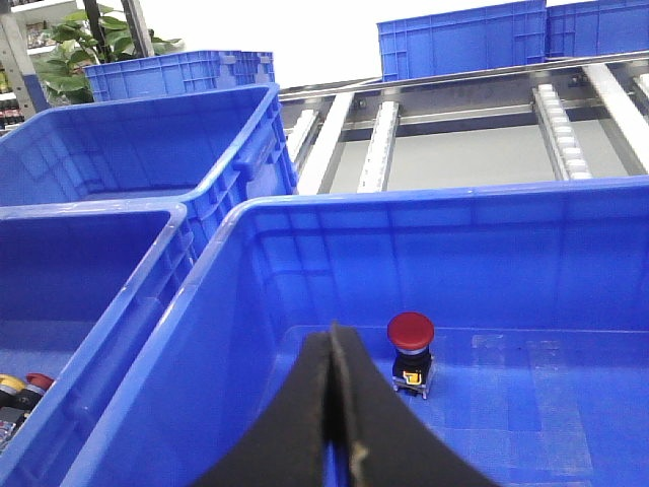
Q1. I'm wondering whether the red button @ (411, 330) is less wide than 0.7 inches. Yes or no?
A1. no

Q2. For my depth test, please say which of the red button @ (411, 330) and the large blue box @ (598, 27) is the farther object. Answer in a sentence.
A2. The large blue box, it's more distant.

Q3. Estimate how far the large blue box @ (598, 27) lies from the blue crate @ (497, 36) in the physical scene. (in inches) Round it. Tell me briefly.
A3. ~15 inches

